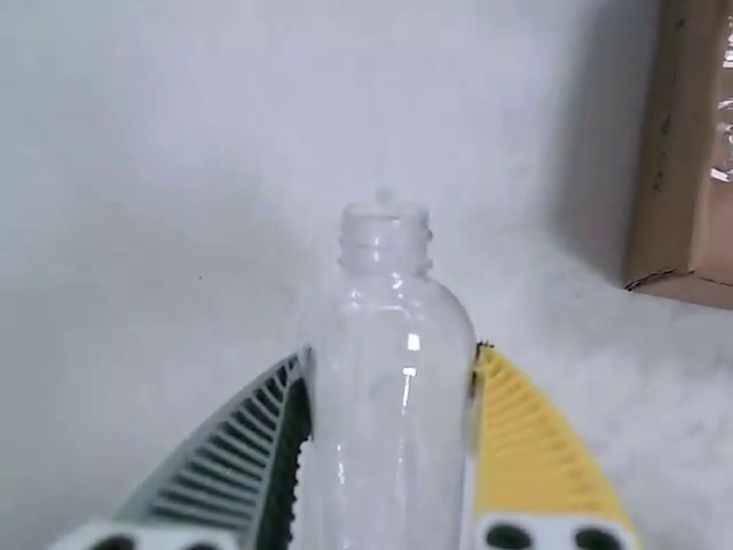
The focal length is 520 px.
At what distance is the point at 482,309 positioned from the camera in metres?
0.22

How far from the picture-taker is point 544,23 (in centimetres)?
23.7

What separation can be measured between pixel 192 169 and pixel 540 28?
0.17 meters

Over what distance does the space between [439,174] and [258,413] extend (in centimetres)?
15.7

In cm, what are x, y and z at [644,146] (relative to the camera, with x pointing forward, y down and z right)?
(22.4, -5.6, 11.9)

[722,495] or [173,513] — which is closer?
[173,513]

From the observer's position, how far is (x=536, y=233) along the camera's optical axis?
226 mm

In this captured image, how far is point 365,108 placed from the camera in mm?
237

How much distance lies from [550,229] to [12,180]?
24.8 cm

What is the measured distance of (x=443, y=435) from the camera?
11.7 cm

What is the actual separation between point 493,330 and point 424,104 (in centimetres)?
10.6

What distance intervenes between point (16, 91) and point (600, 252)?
0.925 feet

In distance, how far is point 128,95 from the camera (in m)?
0.24

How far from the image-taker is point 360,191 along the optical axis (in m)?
0.23

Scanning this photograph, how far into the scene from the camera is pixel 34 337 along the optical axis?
0.23m

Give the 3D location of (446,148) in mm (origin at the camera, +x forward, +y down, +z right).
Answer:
(233, -58, 35)

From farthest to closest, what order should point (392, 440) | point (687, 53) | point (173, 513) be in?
point (687, 53)
point (392, 440)
point (173, 513)

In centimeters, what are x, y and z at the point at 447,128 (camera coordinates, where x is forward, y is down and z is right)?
(23.4, -6.7, 3.6)

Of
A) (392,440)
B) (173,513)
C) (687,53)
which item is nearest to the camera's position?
(173,513)

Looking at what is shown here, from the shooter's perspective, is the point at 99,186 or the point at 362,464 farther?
the point at 99,186

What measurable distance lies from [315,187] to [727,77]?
0.16 m

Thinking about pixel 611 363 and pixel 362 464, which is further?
pixel 611 363

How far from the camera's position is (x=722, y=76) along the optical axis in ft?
0.59
